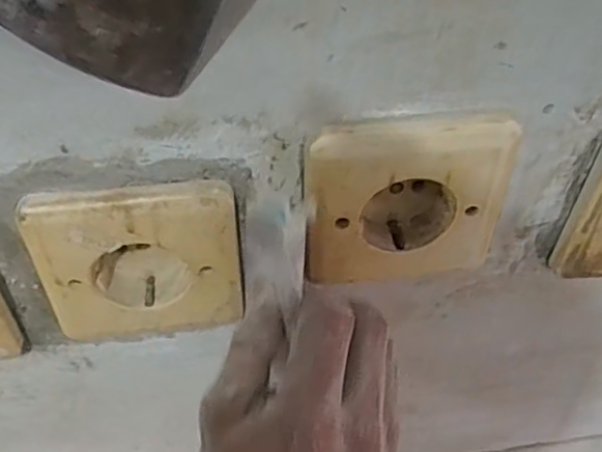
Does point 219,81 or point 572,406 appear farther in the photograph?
point 572,406

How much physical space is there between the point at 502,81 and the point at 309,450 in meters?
0.14

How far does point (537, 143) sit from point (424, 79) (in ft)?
0.20

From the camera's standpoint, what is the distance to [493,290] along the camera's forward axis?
0.999ft

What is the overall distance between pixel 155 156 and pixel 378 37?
0.09m

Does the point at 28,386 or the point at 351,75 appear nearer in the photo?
the point at 351,75

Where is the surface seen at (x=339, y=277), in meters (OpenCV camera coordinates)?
(0.016, 0.022, 0.265)

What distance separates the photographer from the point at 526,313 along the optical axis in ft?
1.05

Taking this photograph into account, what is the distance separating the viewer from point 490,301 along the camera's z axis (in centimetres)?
31.1

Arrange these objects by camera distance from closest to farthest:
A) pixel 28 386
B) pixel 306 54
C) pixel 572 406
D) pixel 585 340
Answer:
1. pixel 306 54
2. pixel 28 386
3. pixel 585 340
4. pixel 572 406

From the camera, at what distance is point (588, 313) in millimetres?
328

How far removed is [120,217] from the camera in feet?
0.74

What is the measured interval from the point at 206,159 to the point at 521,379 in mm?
249

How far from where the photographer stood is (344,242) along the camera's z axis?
249mm

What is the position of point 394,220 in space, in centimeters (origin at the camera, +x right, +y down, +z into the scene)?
(4.1, -0.2, 27.0)

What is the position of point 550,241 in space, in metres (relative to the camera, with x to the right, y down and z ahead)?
(0.114, 0.007, 0.283)

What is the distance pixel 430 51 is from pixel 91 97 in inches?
4.45

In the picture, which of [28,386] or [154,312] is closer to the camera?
[154,312]

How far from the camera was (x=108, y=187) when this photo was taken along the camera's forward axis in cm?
22.6

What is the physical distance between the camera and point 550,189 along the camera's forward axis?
261mm

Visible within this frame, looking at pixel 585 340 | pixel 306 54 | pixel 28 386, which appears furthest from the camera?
pixel 585 340

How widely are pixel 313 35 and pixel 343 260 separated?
0.10 meters

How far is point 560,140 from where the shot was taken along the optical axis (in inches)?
9.54
